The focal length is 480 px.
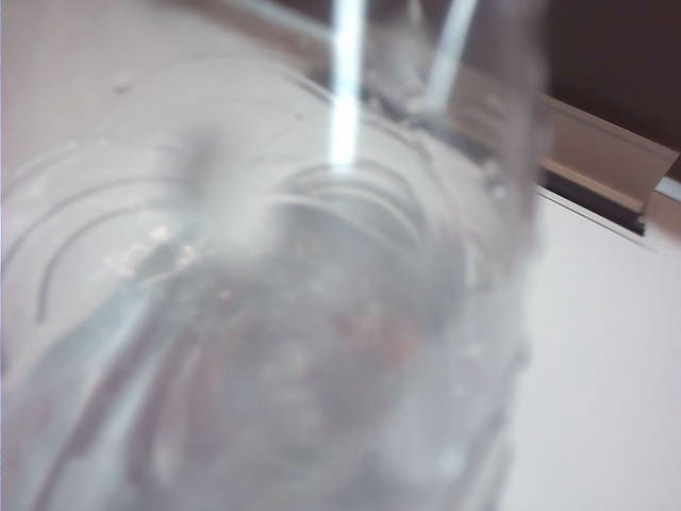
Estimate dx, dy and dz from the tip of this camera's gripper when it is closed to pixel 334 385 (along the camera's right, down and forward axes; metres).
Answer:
(0.004, 0.020, 0.115)

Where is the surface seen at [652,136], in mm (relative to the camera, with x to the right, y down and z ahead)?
(310, -119, 492)

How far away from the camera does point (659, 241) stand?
43.7cm

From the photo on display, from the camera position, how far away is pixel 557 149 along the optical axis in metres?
0.52

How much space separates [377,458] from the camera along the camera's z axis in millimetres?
190

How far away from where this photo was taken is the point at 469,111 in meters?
0.52

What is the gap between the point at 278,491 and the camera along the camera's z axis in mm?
169

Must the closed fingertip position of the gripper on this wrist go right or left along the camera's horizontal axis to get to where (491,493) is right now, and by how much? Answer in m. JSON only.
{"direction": "right", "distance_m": 0.067}

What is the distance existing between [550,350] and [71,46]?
0.47m

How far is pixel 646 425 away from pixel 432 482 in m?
0.14

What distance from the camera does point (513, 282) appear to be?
0.32m

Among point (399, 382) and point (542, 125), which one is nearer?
point (399, 382)

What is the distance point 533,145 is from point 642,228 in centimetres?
13.7

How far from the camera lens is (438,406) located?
0.714ft

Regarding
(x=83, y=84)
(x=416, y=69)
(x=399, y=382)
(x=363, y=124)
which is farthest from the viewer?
(x=416, y=69)

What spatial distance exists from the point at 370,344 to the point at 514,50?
0.41 m

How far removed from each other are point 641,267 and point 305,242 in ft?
0.91

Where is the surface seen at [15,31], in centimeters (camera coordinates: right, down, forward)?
(-30.0, -20.2, 43.6)

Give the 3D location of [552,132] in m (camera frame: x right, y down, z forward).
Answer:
(0.219, -0.129, 0.517)

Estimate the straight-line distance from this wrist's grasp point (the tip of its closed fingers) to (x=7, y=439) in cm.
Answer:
12.4

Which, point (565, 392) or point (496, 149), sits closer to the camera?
point (565, 392)

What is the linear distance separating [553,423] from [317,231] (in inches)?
6.54

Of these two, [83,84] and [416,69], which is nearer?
[83,84]

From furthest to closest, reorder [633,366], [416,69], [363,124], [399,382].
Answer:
[416,69] → [363,124] → [633,366] → [399,382]

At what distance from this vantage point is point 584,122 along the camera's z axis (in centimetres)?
49.9

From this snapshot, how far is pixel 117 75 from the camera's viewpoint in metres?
0.41

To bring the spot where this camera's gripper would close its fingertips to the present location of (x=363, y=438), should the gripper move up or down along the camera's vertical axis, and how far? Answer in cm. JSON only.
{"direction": "down", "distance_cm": 3.7}
